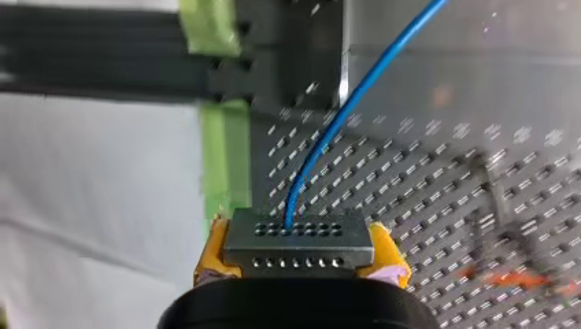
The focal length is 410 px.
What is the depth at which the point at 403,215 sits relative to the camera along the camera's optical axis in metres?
0.34

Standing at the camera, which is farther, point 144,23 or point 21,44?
point 21,44

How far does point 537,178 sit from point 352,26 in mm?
174

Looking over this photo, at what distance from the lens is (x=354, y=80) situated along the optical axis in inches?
12.60

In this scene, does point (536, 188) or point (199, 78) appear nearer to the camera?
point (536, 188)

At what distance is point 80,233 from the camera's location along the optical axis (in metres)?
0.50

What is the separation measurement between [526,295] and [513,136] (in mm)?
131

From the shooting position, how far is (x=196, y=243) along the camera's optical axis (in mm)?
432

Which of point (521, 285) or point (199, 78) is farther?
point (199, 78)

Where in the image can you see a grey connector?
(295, 237)

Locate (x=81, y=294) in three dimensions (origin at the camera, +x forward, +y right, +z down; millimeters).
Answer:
(544, -277, 155)

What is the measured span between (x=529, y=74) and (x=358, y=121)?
121 mm

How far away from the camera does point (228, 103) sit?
364 mm

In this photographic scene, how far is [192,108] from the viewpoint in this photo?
38.0cm

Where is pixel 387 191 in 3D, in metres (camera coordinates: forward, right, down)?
(0.340, 0.078, 0.012)

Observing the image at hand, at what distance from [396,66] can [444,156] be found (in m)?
0.08

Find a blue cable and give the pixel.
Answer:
(356, 96)

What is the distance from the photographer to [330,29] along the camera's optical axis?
310 millimetres

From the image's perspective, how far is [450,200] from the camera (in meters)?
0.33
